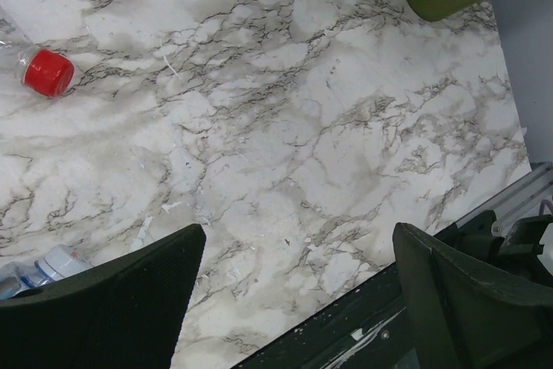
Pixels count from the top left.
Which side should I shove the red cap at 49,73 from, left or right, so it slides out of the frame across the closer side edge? right
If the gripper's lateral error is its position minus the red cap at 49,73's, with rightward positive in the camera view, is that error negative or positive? positive
